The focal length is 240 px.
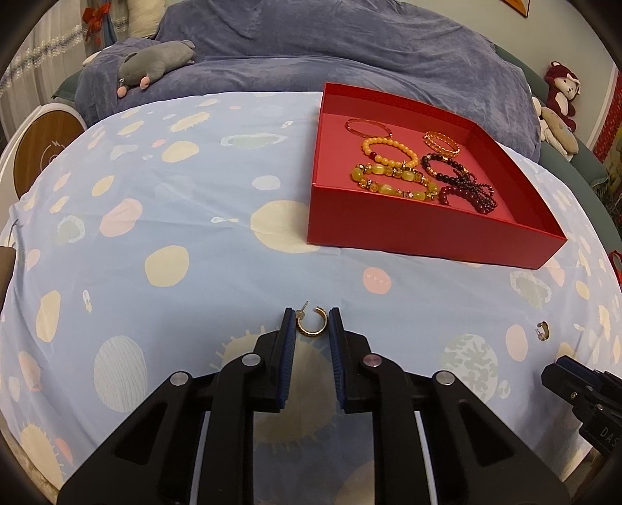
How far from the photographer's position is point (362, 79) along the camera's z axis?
0.672 m

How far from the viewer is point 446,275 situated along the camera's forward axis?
0.151m

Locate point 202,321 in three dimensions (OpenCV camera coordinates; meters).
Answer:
(-0.062, 0.039, 0.121)

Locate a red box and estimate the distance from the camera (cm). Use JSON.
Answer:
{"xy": [424, 233], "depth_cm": 14.0}

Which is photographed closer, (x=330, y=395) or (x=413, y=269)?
(x=330, y=395)

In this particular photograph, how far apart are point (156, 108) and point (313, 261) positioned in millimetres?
444

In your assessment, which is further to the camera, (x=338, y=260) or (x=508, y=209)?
(x=508, y=209)

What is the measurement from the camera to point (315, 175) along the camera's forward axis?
4.91 inches

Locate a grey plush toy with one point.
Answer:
[156,64]

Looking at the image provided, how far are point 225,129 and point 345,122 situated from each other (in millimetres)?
156

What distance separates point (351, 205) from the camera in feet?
0.417

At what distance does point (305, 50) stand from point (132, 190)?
1121 millimetres

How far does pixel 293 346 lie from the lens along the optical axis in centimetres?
10.2

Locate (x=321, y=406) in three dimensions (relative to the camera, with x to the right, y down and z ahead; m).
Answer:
(0.005, 0.076, 0.101)

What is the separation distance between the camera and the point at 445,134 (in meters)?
0.293

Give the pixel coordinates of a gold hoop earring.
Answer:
(311,325)

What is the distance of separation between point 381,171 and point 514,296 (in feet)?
0.553

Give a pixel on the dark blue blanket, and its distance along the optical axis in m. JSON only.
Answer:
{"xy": [350, 51], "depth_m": 0.821}

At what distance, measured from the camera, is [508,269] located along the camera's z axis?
0.160 meters

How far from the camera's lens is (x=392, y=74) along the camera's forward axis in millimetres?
732

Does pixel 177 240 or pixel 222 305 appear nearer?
pixel 222 305
